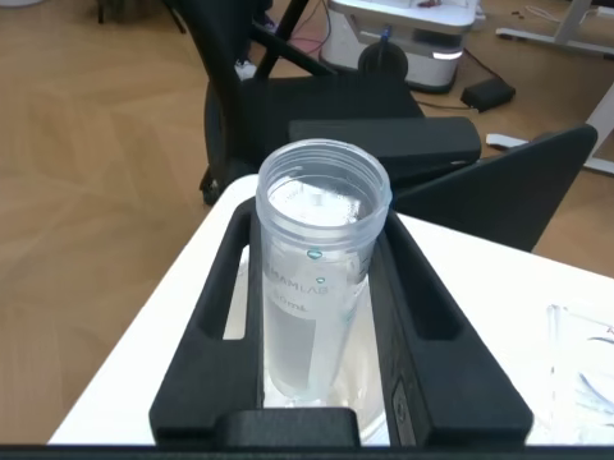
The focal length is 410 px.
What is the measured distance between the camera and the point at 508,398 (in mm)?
73

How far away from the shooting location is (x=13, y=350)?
0.91 meters

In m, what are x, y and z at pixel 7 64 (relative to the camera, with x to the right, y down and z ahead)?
(-1.280, -0.708, 1.657)

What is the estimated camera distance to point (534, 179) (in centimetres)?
47.6

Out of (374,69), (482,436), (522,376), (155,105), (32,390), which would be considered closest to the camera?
(482,436)

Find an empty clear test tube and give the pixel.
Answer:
(315, 288)

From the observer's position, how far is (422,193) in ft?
1.49

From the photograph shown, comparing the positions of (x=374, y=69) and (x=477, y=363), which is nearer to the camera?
(x=477, y=363)

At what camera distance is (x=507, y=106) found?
173.3 centimetres

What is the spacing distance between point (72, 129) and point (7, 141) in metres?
0.22

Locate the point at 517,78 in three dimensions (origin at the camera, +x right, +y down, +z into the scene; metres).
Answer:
(0.927, -0.671, 1.882)

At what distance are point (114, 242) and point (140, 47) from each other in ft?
3.69

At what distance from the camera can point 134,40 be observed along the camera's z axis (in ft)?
6.09

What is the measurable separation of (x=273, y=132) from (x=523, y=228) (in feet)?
1.49

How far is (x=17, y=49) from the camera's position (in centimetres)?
173.7

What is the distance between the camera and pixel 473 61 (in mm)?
1948

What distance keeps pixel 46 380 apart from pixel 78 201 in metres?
0.56

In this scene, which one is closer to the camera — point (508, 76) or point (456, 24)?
point (456, 24)
